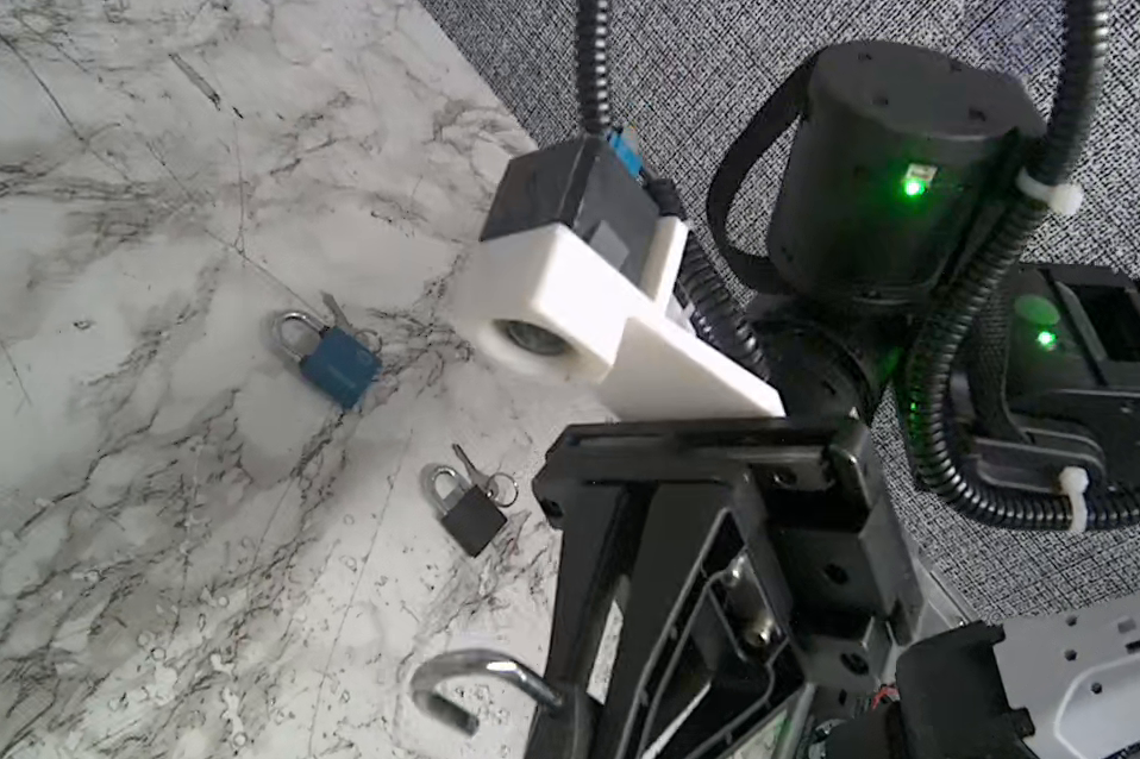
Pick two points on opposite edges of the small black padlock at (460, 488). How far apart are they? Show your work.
True size ≈ 5.3 cm
Opposite edges: (437, 464), (501, 529)
Size in the image = √((501 - 437)² + (529 - 464)²) = 91 px
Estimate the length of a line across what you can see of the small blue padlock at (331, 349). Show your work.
True size ≈ 6.4 cm
Opposite edges: (292, 312), (369, 384)
Size in the image = √((369 - 292)² + (384 - 312)²) = 105 px
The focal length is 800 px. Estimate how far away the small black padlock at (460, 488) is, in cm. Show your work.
Distance from the camera = focal length × true size / size in the image = 800 × 5.3 / 91 = 46.6 cm
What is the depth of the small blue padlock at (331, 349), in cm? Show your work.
Distance from the camera = focal length × true size / size in the image = 800 × 6.4 / 105 = 48.8 cm
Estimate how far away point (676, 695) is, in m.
0.208
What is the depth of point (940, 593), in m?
0.754
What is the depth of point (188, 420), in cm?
39.2
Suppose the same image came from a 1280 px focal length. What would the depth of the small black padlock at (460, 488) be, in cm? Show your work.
Distance from the camera = focal length × true size / size in the image = 1280 × 5.3 / 91 = 74.5 cm
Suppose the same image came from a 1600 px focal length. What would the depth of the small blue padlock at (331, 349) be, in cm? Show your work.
Distance from the camera = focal length × true size / size in the image = 1600 × 6.4 / 105 = 97.5 cm
